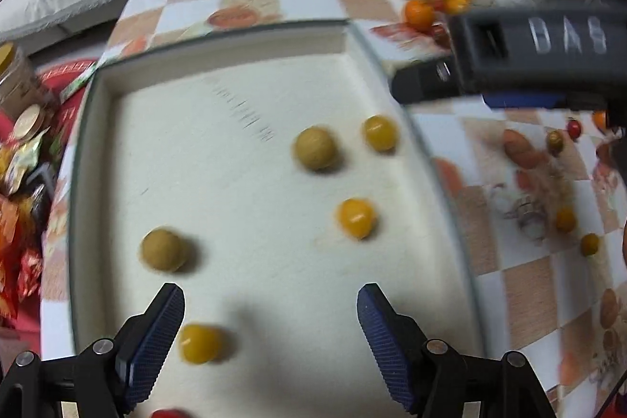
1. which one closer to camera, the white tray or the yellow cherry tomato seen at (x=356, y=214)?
yellow cherry tomato
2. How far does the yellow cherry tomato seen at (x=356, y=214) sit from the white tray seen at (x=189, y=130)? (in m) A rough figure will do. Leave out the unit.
0.12
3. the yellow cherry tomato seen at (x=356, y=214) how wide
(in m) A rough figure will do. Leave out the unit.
0.02
